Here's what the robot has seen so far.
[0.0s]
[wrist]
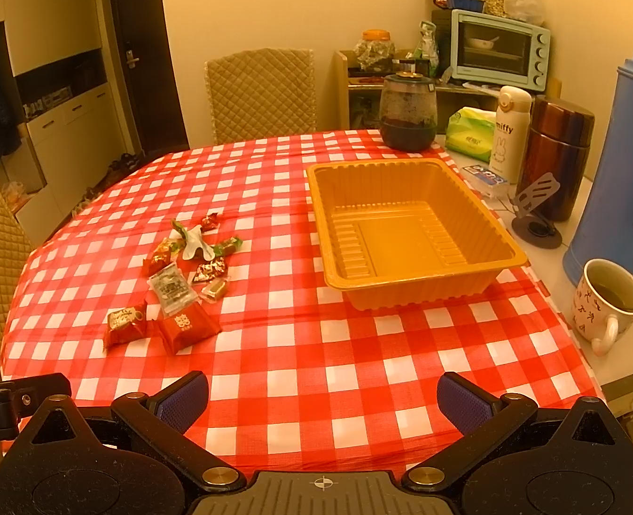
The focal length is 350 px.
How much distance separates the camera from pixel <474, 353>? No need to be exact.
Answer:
roughly 31 cm
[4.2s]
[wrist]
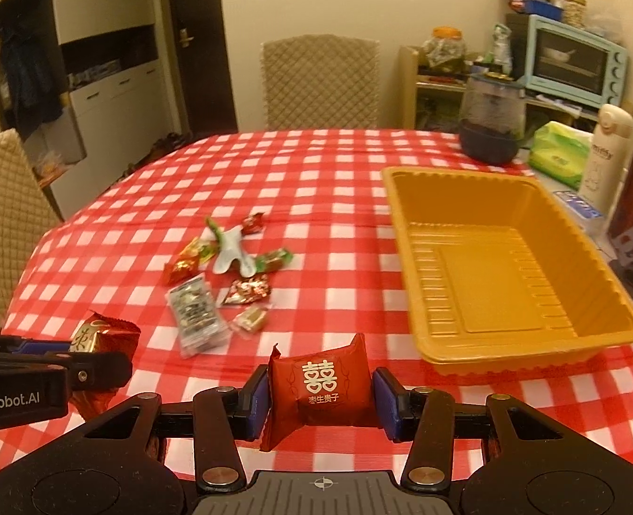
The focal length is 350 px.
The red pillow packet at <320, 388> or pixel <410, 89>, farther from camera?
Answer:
pixel <410, 89>
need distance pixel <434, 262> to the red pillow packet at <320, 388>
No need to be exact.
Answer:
roughly 28 cm
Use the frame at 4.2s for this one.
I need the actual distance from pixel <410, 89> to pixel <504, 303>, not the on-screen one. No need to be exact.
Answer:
roughly 96 cm
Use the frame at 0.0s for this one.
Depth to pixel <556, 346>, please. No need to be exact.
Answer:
roughly 30 cm
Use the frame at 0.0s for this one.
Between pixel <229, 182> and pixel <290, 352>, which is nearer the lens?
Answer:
pixel <290, 352>
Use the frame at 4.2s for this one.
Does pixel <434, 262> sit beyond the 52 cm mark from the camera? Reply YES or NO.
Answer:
NO
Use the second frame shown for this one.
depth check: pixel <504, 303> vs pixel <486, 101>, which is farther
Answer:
pixel <486, 101>
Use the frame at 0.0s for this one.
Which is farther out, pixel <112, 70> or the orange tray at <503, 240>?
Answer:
pixel <112, 70>
